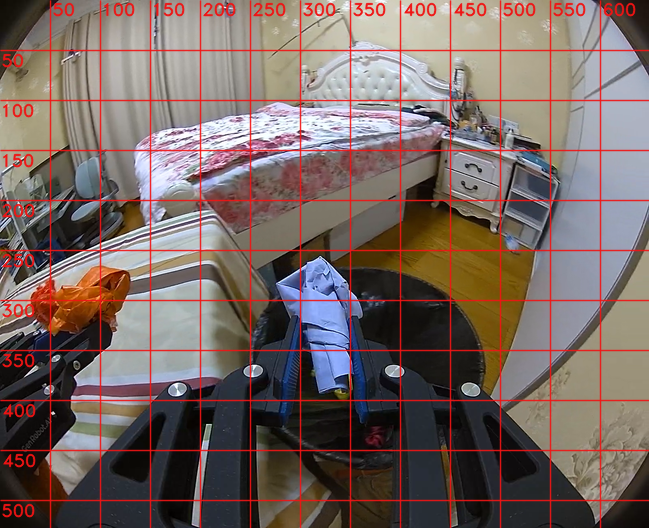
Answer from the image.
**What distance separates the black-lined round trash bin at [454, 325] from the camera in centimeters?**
~28.7 cm

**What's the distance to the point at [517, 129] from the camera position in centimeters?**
~124.7 cm

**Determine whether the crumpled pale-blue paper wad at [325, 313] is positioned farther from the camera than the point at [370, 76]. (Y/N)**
N

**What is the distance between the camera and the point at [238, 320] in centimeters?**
~31.1 cm

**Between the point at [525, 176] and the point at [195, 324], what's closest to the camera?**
the point at [195, 324]

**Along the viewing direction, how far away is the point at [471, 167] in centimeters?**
~134.7 cm

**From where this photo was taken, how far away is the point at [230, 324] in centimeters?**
~25.1 cm

